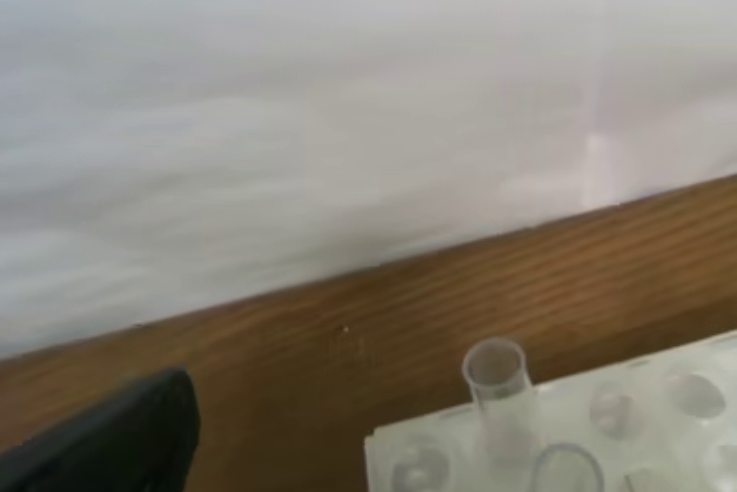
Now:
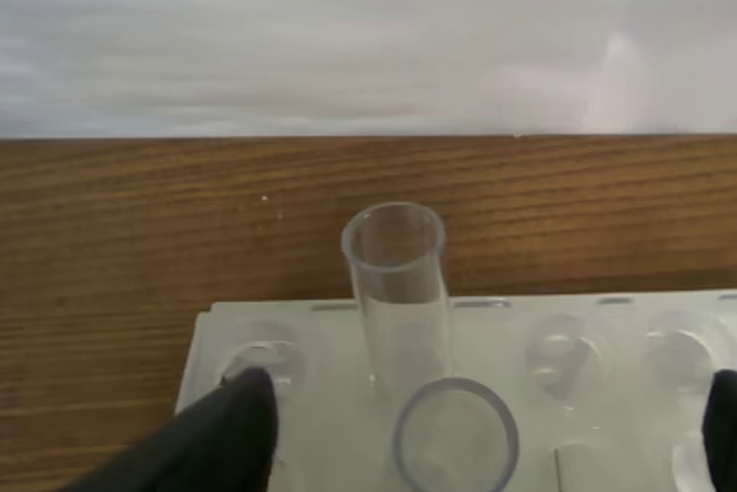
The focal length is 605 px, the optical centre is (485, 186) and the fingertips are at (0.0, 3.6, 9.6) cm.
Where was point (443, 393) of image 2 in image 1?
[550, 456]
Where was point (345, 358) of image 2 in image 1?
[471, 446]
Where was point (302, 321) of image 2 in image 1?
[436, 428]
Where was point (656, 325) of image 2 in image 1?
[671, 372]
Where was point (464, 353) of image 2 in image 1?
[549, 422]
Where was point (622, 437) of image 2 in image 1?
[667, 456]
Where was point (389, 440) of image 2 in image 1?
out of view
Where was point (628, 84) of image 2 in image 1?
[609, 167]
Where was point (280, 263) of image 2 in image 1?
[375, 380]
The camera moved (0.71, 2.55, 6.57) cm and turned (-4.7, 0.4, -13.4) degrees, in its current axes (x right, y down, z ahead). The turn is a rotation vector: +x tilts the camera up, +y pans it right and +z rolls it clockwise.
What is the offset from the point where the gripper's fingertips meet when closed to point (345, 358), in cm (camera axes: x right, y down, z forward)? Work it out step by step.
Match in image 1: (471, 446)
Lens distortion: small
Without the rotation = (471, 446) rotated by (4.7, -0.4, 13.4) degrees = (415, 379)
Shift in x = 415 - 345 = 70 px
Pixels from centre = 415 - 485 = -70 px
Depth = (focal length * move right - pixels from centre * move ahead) / shift = (605 * 0.71 - (-70) * 6.57) / 70 = (429.55 - (-459.9)) / 70 = 889.45 / 70 = 12.7 cm
Right of the camera = (x - centre x) * depth / focal length = (345 - 485) * 12.7 / 605 = -2.9 cm
Down from the camera = (y - centre y) * depth / focal length = (358 - 186) * 12.7 / 605 = 3.6 cm
Offset = (right, down, depth) - fingertips = (-2.9, 3.6, 12.7) - (0.0, 3.6, 9.6) = (-2.9, 0.0, 3.1) cm
Between the fingers? no
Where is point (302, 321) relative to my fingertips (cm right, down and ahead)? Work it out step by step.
Match in image 1: (436, 428)
Lens distortion: small
Without the rotation = (436, 428) rotated by (4.7, -0.4, 13.4) degrees = (386, 355)
Shift in x = 386 - 302 = 84 px
Pixels from centre = 386 - 485 = -99 px
Depth = (focal length * move right - pixels from centre * move ahead) / shift = (605 * 0.71 - (-99) * 6.57) / 84 = (429.55 - (-650.43)) / 84 = 1079.98 / 84 = 12.9 cm
Right of the camera = (x - centre x) * depth / focal length = (302 - 485) * 12.9 / 605 = -3.9 cm
Down from the camera = (y - centre y) * depth / focal length = (321 - 186) * 12.9 / 605 = 2.9 cm
Offset = (right, down, depth) - fingertips = (-3.9, 2.9, 12.9) - (0.0, 3.6, 9.6) = (-3.9, -0.7, 3.3) cm
Between the fingers? no
